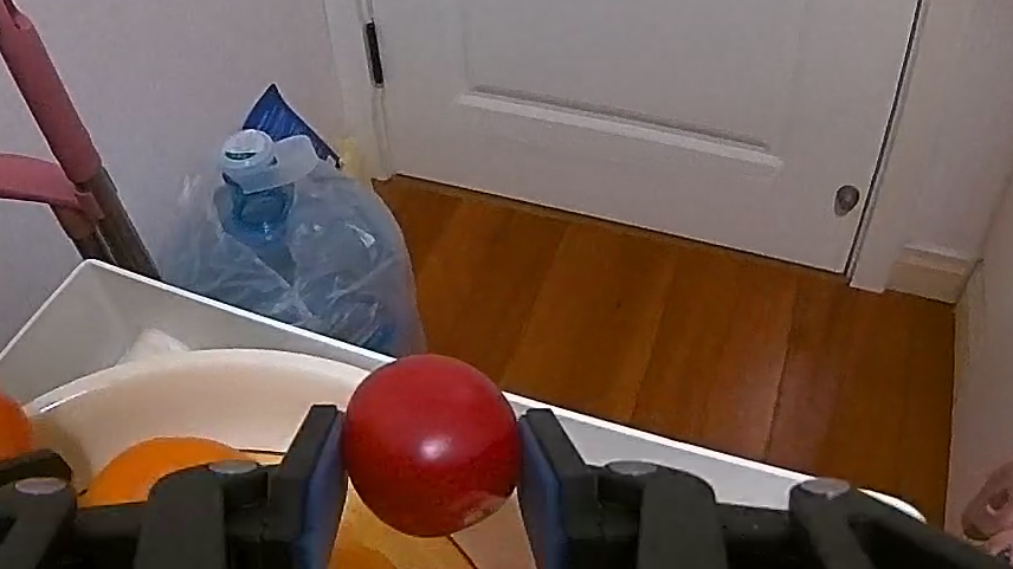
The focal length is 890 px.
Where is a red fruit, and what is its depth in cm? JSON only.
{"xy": [428, 445], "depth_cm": 12.6}
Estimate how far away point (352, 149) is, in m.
1.463
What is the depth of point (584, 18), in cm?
116.5
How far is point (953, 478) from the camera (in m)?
0.973
